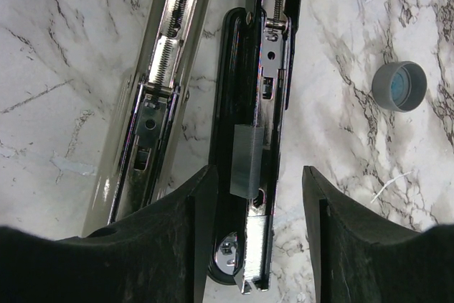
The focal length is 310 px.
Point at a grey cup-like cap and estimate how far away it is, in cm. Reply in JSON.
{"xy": [400, 78], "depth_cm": 21.3}
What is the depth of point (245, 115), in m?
0.151
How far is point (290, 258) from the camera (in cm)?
20.7
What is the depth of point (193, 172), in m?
0.173
